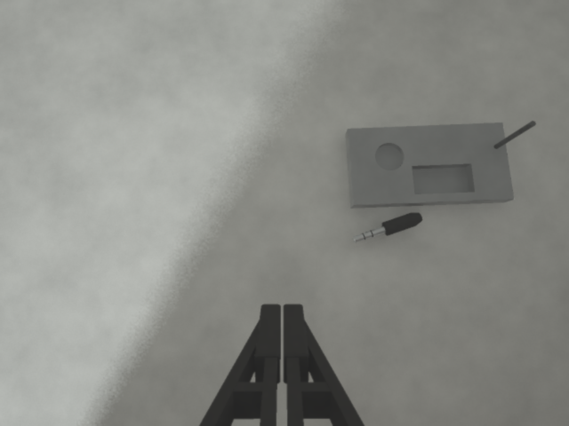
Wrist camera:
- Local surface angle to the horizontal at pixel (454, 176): 0°
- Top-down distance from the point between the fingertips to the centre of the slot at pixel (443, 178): 171 mm
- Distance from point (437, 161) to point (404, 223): 65 mm
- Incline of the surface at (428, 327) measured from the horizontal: 0°
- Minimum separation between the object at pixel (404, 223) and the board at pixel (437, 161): 7 mm
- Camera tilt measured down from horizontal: 80°
